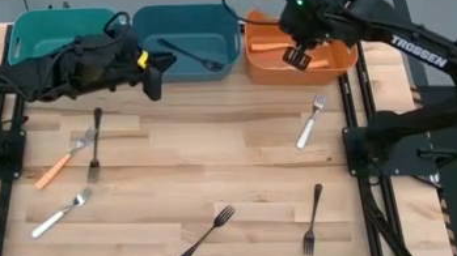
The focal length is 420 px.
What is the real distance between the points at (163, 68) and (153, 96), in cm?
9.0
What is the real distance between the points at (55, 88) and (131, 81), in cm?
14.6
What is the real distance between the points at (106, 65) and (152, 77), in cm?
9.3
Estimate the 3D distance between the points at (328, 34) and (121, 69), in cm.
39.3
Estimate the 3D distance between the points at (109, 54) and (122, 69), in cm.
4.2
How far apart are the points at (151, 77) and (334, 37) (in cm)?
35.3
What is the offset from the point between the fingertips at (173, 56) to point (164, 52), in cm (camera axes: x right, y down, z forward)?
-1.8, -0.7, -0.5
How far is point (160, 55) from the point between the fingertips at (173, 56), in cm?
2.7
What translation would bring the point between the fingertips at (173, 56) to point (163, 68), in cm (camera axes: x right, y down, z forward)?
-2.0, 2.5, -2.6
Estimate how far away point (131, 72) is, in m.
0.769
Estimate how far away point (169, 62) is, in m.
0.815
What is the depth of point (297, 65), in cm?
88.8
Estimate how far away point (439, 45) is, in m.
0.669
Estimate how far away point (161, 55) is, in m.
0.831
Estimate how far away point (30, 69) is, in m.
0.707
